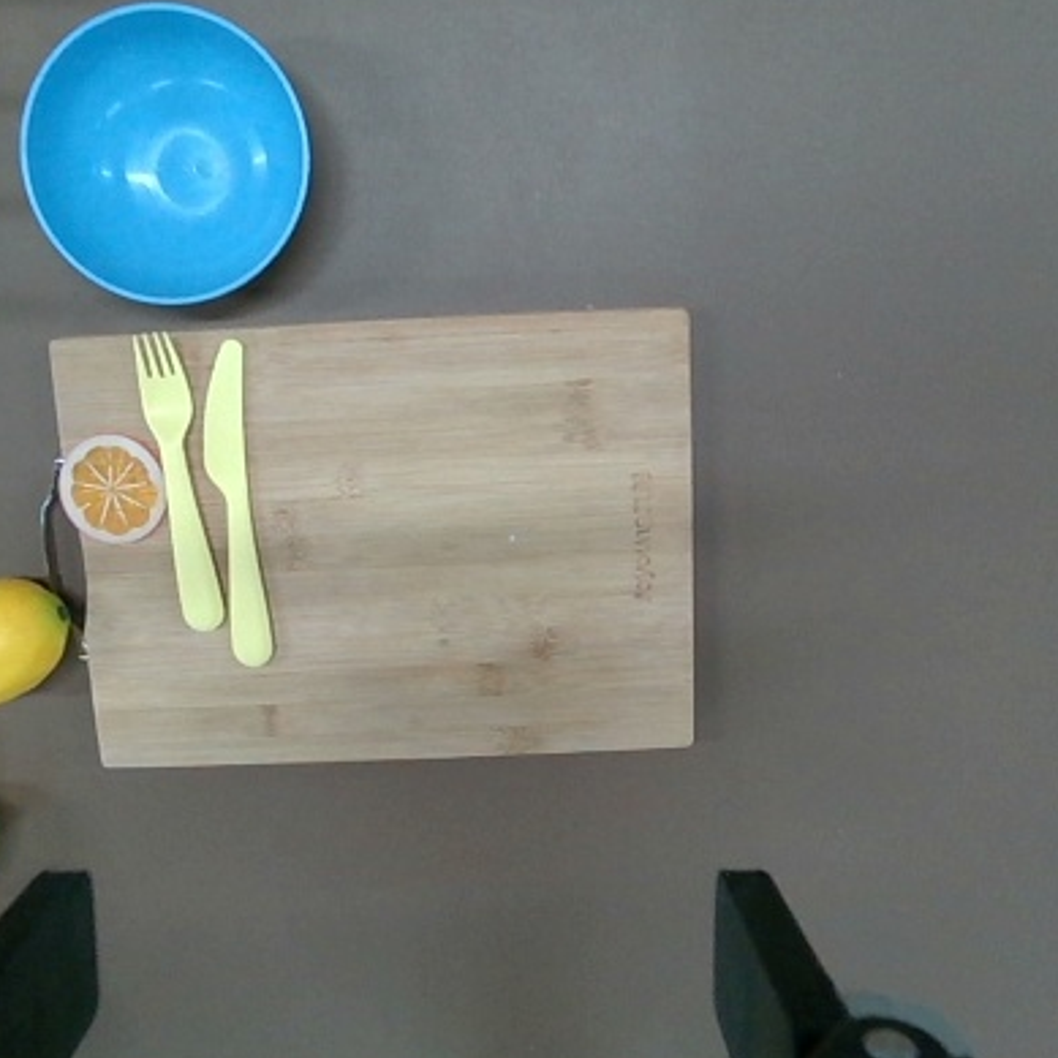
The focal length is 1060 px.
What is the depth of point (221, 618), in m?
0.564
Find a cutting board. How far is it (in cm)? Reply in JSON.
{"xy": [474, 509], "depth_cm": 55.5}
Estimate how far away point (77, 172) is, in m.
0.505
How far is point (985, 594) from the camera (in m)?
0.575
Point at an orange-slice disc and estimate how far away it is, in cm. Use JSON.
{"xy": [112, 477], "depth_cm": 55.2}
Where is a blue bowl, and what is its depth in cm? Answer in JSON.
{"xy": [167, 131], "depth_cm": 52.1}
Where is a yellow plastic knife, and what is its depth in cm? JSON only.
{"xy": [227, 431], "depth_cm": 54.5}
